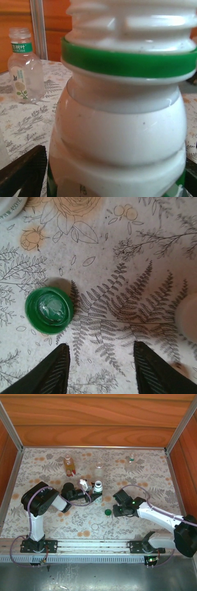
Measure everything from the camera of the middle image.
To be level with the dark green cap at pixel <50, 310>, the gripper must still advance 2.0 inches.
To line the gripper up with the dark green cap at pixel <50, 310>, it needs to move 1.8 inches to the left.
